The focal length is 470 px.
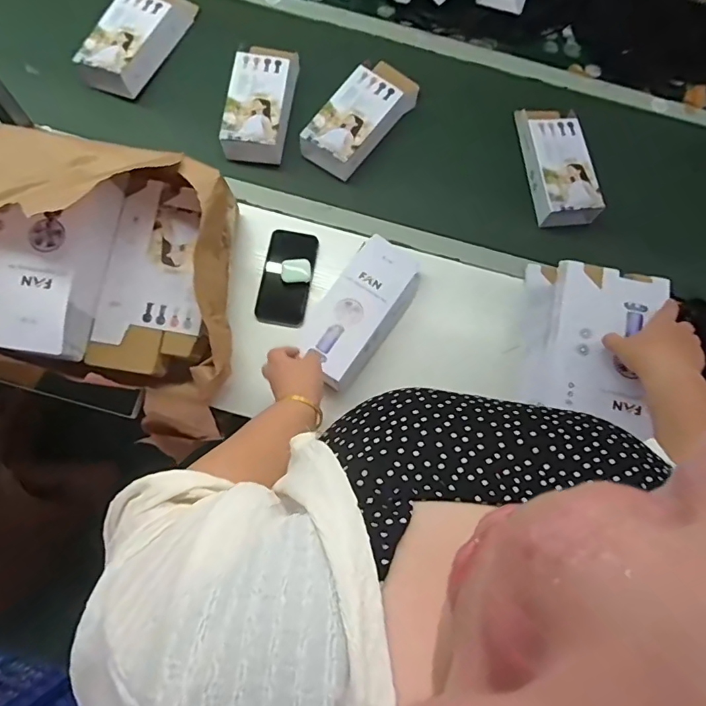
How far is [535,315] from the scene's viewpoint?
73.5 centimetres

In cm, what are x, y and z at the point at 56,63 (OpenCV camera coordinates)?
(-53.2, -51.9, 84.5)

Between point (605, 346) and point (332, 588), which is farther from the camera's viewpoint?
point (605, 346)

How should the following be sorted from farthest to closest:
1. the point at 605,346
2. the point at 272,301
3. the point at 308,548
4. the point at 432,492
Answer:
the point at 272,301 → the point at 605,346 → the point at 432,492 → the point at 308,548

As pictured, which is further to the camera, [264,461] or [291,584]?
[264,461]

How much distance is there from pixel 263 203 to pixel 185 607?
0.70m

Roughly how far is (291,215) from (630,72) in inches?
28.80

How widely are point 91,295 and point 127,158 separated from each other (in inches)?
7.64

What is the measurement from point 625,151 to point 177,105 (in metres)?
0.88

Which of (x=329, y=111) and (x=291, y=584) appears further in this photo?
(x=329, y=111)

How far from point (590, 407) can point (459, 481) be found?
1.336 feet

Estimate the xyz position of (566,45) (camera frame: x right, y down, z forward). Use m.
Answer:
(0.418, -0.603, 0.922)

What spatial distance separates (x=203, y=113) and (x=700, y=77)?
40.75 inches

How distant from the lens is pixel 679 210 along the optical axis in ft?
3.29

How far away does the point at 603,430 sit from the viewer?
356 mm

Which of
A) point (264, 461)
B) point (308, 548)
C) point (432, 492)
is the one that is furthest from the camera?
point (264, 461)

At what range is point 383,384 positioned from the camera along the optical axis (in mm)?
743

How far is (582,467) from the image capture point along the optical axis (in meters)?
0.33

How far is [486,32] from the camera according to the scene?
0.93 meters

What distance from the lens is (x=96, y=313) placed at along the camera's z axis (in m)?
0.67

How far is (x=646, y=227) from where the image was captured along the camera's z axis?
1.05 m

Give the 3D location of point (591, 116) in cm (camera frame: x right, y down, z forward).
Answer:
(47.7, -47.3, 94.3)

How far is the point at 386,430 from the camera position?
346 millimetres
